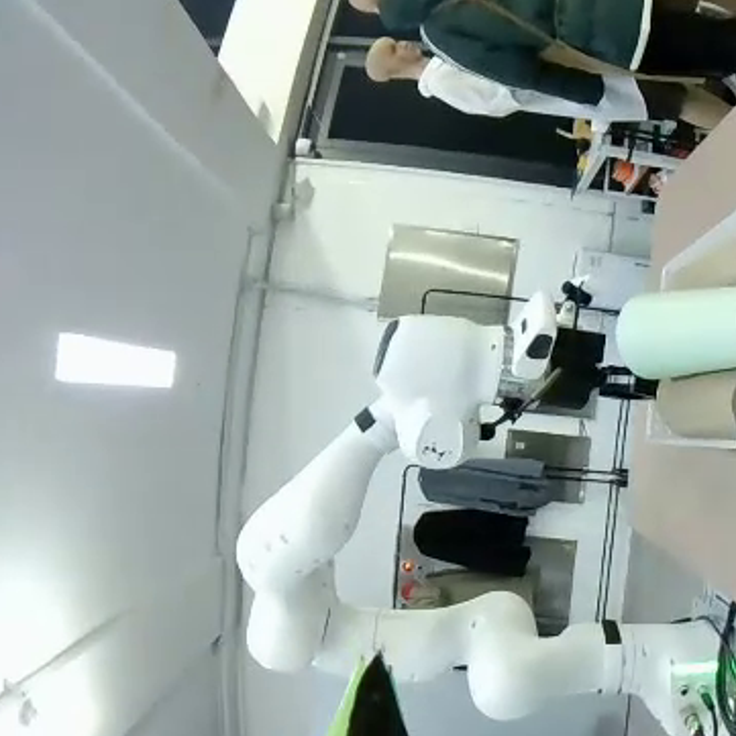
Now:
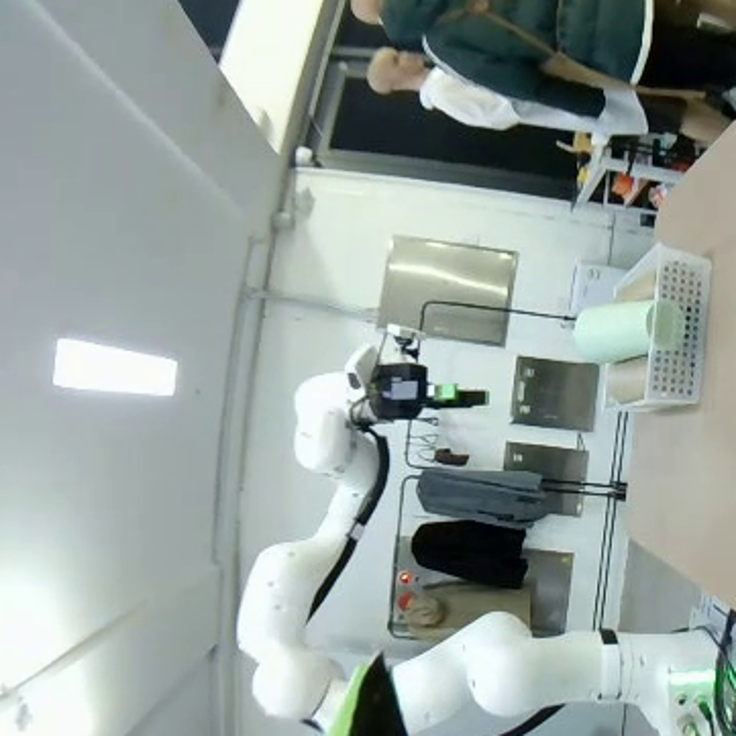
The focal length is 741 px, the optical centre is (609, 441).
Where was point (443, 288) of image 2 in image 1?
[443, 276]
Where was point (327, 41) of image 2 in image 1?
[324, 31]
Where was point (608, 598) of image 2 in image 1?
[611, 586]
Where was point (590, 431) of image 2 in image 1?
[592, 418]
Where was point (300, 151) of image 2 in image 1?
[299, 142]
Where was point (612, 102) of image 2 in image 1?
[611, 89]
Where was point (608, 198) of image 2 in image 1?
[609, 185]
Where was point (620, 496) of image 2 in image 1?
[622, 483]
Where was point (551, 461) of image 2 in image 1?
[553, 449]
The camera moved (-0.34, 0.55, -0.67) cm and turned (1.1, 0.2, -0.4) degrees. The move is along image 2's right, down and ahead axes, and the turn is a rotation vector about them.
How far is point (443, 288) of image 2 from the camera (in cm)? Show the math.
Match in image 1: (443, 276)
Lens distortion: small
Corrected for the turn = (443, 276) rotated by (-1.1, -0.2, 0.4) degrees = (442, 290)
Shift in y = 290 − 288 = 2 px, too small to triangulate
Depth by eye ≈ 424.3 cm
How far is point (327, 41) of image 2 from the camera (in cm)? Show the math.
Match in image 1: (324, 31)
Lens distortion: too large to triangulate
Depth by eye ≈ 395.4 cm
